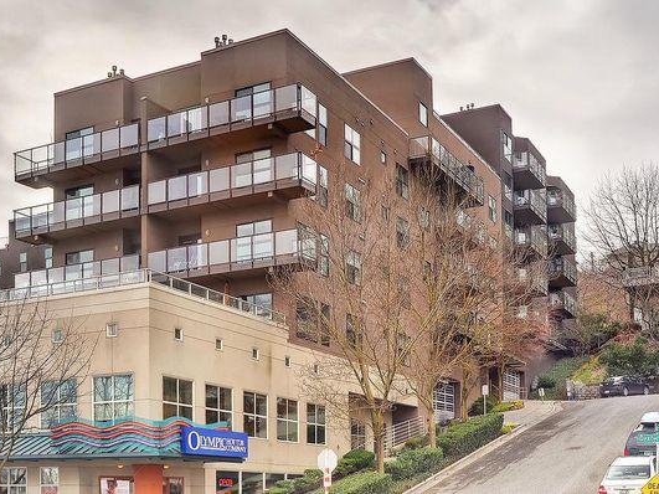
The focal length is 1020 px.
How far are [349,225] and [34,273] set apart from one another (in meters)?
16.5

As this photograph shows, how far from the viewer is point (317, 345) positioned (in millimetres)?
44903

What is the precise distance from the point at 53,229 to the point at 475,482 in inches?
918

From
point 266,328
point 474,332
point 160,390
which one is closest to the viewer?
point 160,390

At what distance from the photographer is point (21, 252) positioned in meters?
63.8

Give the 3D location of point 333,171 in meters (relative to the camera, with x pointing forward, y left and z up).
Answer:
(45.35, -0.17, 3.35)

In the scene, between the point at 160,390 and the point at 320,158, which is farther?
the point at 320,158

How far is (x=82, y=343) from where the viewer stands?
35038 mm

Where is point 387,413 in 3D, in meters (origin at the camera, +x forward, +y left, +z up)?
(51.28, -2.94, -8.42)

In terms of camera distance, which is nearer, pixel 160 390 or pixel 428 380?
pixel 160 390

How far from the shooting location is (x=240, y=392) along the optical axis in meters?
38.4

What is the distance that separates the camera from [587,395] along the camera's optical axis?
231 feet

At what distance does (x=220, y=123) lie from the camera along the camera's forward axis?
43766 mm

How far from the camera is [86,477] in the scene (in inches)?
1366

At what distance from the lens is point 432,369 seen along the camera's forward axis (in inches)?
1687

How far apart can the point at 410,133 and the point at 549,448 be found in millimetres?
18852

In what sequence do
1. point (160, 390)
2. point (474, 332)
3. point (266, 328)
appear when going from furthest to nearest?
1. point (474, 332)
2. point (266, 328)
3. point (160, 390)

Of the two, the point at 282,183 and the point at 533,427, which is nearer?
the point at 282,183

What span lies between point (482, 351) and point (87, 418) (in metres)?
21.9

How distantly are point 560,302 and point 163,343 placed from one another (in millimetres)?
51190

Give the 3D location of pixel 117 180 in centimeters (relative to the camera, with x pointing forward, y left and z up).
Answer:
(4858, 1017, 318)

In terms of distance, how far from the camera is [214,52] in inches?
1815

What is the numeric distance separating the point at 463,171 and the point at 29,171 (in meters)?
23.5
